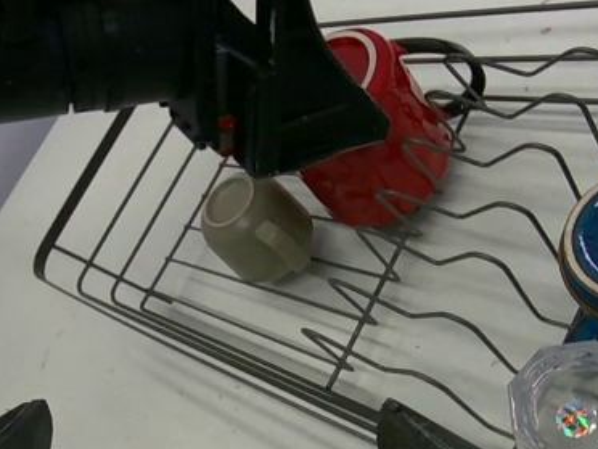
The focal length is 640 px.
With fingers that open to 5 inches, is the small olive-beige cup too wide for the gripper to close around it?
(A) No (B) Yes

A

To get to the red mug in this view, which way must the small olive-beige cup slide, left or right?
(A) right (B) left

A

